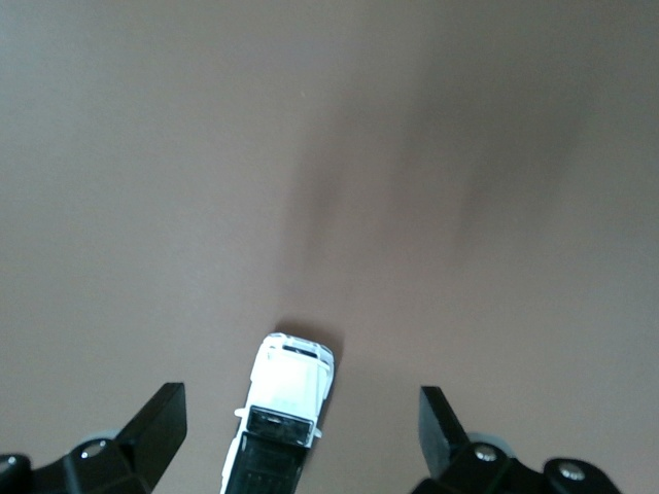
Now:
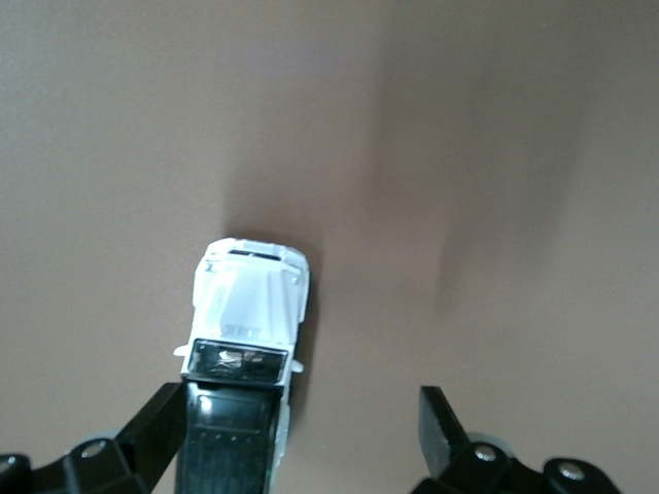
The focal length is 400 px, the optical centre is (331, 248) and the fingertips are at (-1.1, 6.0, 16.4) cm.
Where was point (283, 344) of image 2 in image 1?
[311, 416]
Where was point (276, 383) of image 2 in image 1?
[304, 444]
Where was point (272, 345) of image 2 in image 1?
[303, 415]
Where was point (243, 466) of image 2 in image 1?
out of view
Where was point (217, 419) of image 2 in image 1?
[260, 465]
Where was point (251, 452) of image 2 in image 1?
[281, 491]
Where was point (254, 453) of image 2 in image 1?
[283, 492]
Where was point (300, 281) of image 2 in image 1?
[328, 373]
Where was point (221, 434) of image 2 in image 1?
[262, 476]
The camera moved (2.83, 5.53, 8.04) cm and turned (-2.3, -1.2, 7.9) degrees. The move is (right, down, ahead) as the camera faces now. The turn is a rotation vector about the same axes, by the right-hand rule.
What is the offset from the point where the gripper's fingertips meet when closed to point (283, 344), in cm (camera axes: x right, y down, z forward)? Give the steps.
Match in image 1: (311, 416)
Lens distortion: small
With the camera's turn undone = (311, 416) rotated by (2.3, 1.2, -7.9) degrees = (341, 398)
Parallax in x = 341 − 283 = 58 px
Pixels from centre = 341 − 331 = 10 px
Depth = (focal length × move right − pixels from centre × move ahead) ÷ parallax = (400 × 2.83 − 10 × 8.04) ÷ 58 = (1132 − 80.4) ÷ 58 = 1051.6 ÷ 58 = 18.1 cm
Right of the camera = (x − centre x) × depth ÷ focal length = (283 − 331) × 18.1 ÷ 400 = -2.2 cm
Down from the camera = (y − centre y) × depth ÷ focal length = (344 − 248) × 18.1 ÷ 400 = 4.3 cm
Offset = (right, down, depth) − fingertips = (-2.2, 4.3, 18.1) − (-1.1, 6.0, 16.4) = (-1.1, -1.7, 1.7) cm
Between the fingers? no
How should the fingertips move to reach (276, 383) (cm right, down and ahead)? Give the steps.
Match in image 1: (304, 444)
Lens distortion: small
With the camera's turn undone = (304, 444) rotated by (2.3, 1.2, -7.9) degrees = (338, 426)
Parallax in x = 338 − 276 = 62 px
Pixels from centre = 338 − 331 = 7 px
Depth = (focal length × move right − pixels from centre × move ahead) ÷ parallax = (400 × 2.83 − 7 × 8.04) ÷ 62 = (1132 − 56.28) ÷ 62 = 1075.72 ÷ 62 = 17.4 cm
Right of the camera = (x − centre x) × depth ÷ focal length = (276 − 331) × 17.4 ÷ 400 = -2.4 cm
Down from the camera = (y − centre y) × depth ÷ focal length = (383 − 248) × 17.4 ÷ 400 = 5.9 cm
Offset = (right, down, depth) − fingertips = (-2.4, 5.9, 17.4) − (-1.1, 6.0, 16.4) = (-1.3, -0.1, 1.0) cm
Between the fingers? maybe
